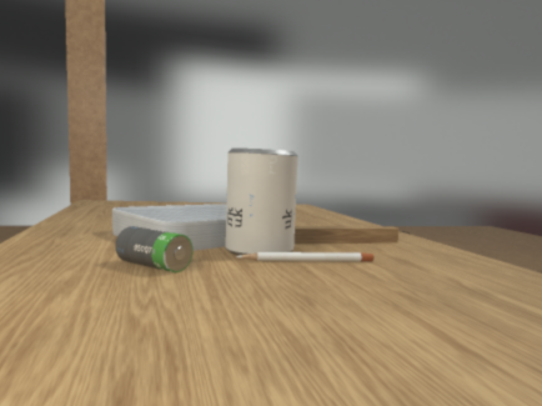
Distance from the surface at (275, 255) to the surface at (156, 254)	11cm
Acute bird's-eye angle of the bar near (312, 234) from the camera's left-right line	13 deg
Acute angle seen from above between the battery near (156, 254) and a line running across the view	34 deg
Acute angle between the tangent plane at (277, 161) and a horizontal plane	90 deg
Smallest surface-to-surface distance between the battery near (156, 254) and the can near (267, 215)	7cm
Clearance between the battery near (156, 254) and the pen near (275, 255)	5cm
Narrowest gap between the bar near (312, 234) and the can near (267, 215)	1cm
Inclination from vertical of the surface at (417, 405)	90 deg
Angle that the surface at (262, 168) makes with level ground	90 deg
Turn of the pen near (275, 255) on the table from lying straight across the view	6 deg
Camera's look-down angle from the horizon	5 deg
